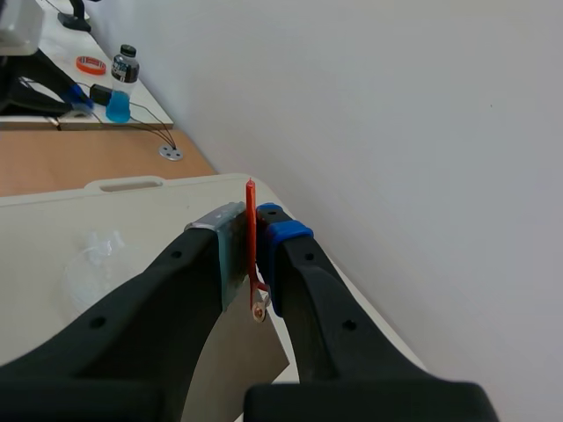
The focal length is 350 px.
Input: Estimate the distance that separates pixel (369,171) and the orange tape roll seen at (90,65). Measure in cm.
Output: About 106.6 cm
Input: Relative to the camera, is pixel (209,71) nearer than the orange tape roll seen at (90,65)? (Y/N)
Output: Y
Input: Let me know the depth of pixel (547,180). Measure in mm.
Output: About 512 mm
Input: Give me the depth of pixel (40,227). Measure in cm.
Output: About 44.5 cm
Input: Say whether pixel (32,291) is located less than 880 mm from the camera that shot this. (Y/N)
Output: Y
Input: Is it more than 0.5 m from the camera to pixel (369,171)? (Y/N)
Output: Y
